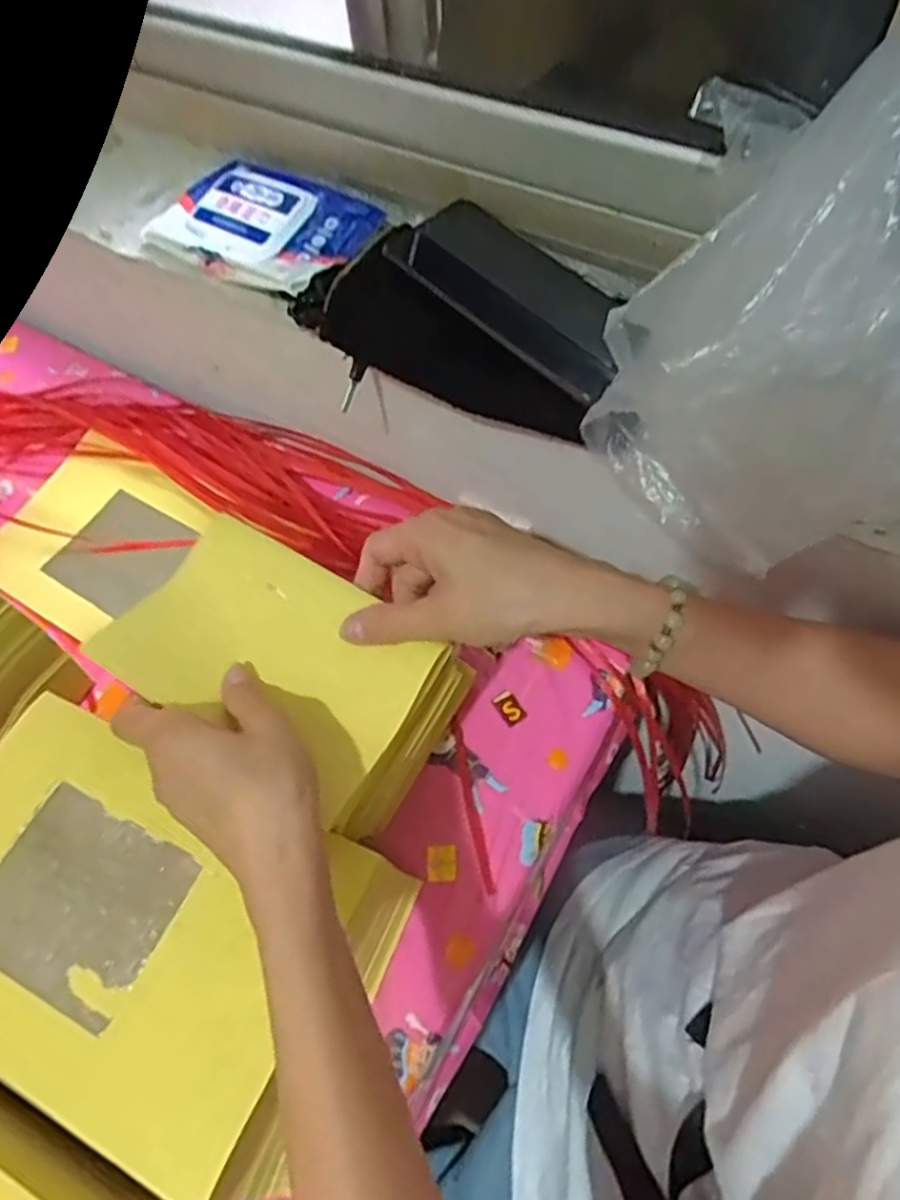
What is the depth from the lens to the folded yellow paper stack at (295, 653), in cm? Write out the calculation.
Edges: (116, 618), (394, 814)
Actual size across the view: about 19.1 cm
Size in pixels = sqrt((394 - 116)^2 + (814 - 618)^2) = 340 px
Focal length: about 730 px
Depth = focal length * actual size / size in pixels = 730 * 19.1 / 340 = 41.0 cm
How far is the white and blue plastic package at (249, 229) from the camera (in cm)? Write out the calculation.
Edges: (142, 243), (387, 219)
Actual size across the view: about 17.5 cm
Size in pixels = sqrt((387 - 142)^2 + (243 - 219)^2) = 246 px
Depth = focal length * actual size / size in pixels = 730 * 17.5 / 246 = 51.9 cm
